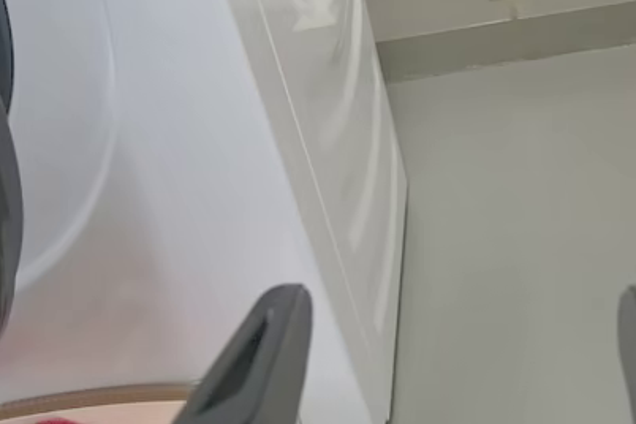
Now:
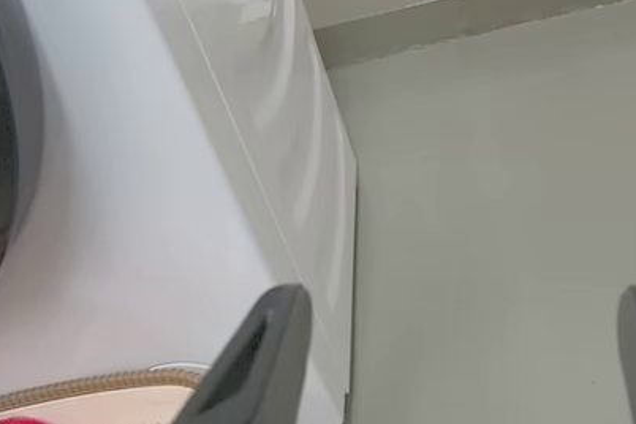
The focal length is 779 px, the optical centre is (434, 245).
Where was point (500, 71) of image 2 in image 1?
[557, 99]
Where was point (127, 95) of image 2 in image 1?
[203, 109]
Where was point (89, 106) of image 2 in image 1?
[163, 117]
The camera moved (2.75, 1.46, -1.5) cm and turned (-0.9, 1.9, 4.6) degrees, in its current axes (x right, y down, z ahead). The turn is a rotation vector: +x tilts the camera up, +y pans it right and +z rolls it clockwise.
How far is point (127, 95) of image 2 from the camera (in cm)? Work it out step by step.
Match in image 1: (203, 109)
Lens distortion: small
With the camera's turn undone = (203, 109) rotated by (0.9, -1.9, -4.6) degrees = (163, 115)
Shift in x = 163 − 127 = 36 px
Pixels from centre = 163 − 434 = -271 px
Depth = (focal length × move right − pixels from centre × move ahead) / shift = (779 × 2.75 − (-271) × (-1.5)) / 36 = (2142.25 − 406.5) / 36 = 1735.75 / 36 = 48.2 cm
